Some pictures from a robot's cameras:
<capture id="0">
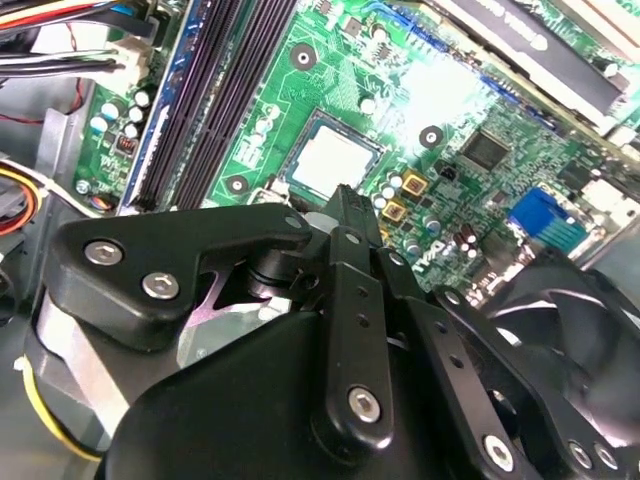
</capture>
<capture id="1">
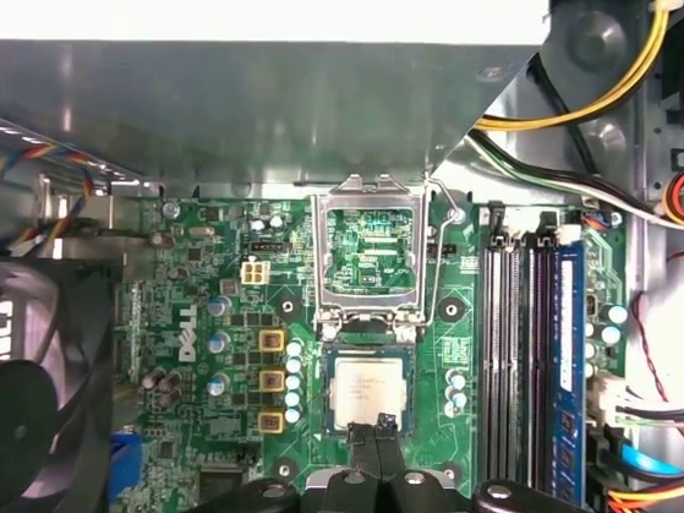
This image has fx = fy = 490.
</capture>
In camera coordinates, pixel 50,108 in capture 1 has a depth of 125 mm.
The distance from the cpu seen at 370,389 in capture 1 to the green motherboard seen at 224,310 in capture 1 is 75 mm.
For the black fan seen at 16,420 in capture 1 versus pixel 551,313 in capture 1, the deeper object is pixel 551,313 in capture 1.
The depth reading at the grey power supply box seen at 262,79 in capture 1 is 102 mm.
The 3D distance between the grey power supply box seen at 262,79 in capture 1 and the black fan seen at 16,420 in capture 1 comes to 109 mm.
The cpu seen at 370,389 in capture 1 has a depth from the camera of 216 mm.
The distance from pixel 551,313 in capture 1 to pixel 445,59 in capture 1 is 156 mm.
